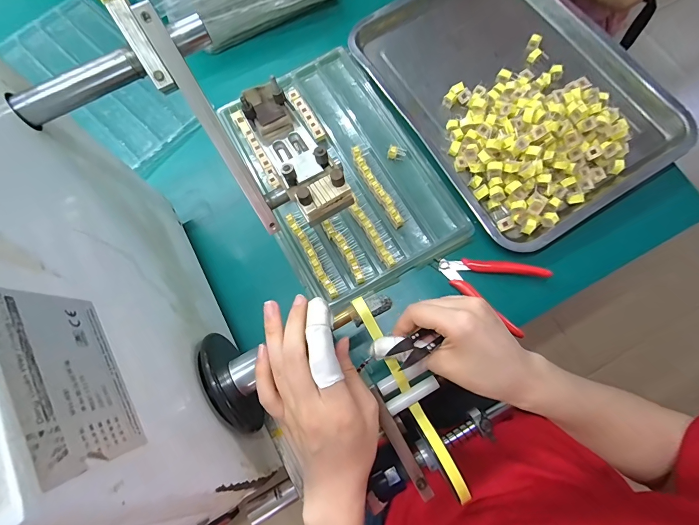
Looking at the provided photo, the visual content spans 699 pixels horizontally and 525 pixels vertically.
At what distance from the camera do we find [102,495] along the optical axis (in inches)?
5.43

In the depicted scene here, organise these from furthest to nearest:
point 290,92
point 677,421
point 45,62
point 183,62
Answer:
point 45,62
point 290,92
point 677,421
point 183,62

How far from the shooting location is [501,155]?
420mm

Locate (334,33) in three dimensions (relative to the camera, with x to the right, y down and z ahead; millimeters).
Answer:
(-24, -356, 549)

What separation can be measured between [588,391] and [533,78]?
38.0 cm

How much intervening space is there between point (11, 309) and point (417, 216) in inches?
14.64

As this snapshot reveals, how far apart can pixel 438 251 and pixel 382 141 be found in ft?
0.531

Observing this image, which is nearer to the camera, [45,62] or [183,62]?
[183,62]

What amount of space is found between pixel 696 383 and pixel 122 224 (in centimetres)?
196.0

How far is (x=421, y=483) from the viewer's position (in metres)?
0.320

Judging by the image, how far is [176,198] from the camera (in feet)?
1.540

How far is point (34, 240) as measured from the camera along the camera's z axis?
0.573 ft

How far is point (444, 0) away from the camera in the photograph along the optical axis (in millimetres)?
498

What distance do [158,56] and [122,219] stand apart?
126 millimetres

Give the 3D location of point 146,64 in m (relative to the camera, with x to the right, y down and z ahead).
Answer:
(-0.131, -0.128, 0.228)

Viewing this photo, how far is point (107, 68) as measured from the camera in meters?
0.228

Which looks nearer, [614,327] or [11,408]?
[11,408]

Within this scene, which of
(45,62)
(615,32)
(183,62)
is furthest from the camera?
(615,32)

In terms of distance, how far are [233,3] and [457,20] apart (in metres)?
0.308

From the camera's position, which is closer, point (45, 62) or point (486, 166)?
point (486, 166)

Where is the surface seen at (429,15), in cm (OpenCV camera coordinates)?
(11.3, -34.8, 49.6)

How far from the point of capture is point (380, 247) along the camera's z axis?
0.416 meters

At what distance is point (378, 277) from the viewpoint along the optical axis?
413 mm
